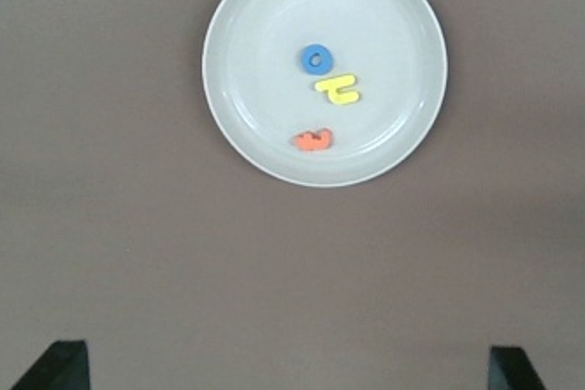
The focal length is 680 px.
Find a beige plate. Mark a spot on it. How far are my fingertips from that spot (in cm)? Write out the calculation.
Where the fingertips would meet: at (295, 360), depth ≈ 16.4 cm
Beige plate: at (241, 113), depth ≈ 58.1 cm
Ahead = object depth - fingertip depth = 58.1 - 16.4 = 41.7 cm
Right of the fingertips ≈ -7.3 cm
Down from the fingertips ≈ -6.0 cm
Straight-line distance = √(ahead² + right² + down²) = √(41.7² + (-7.3)² + (-6.0)²) = 42.8 cm
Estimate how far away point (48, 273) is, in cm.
62.8
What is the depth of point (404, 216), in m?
0.61
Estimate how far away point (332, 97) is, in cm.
57.9
